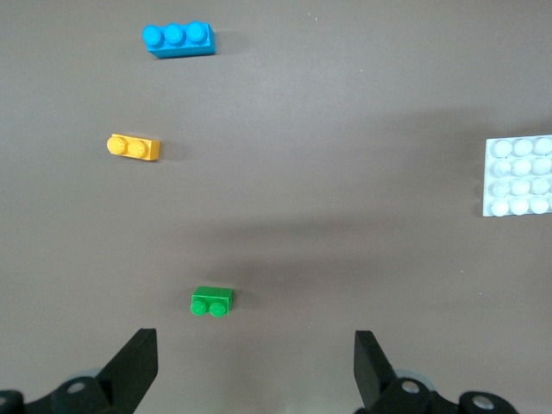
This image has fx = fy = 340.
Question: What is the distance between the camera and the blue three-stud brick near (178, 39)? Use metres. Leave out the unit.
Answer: 0.469

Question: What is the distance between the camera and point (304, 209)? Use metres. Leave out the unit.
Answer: 0.562

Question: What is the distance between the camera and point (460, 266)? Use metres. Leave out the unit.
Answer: 0.574

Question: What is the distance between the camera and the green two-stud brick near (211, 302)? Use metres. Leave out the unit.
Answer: 0.555

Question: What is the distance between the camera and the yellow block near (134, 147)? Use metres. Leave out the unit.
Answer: 0.501

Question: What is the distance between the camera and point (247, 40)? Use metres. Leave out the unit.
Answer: 0.514

